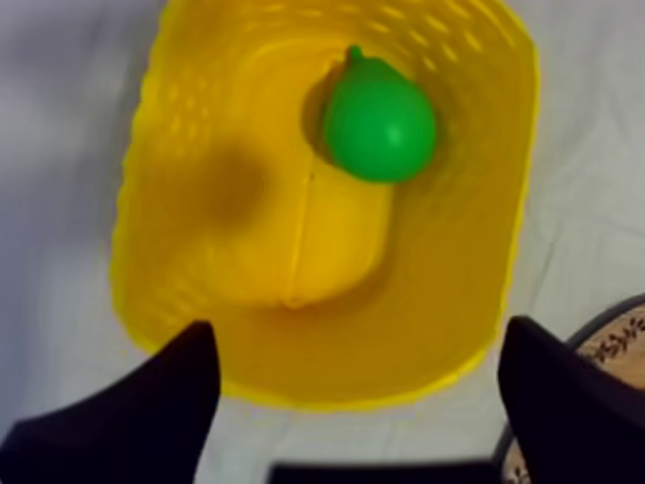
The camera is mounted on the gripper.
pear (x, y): x=379, y=120
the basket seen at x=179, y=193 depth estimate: 0.272 m
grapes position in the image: not in view
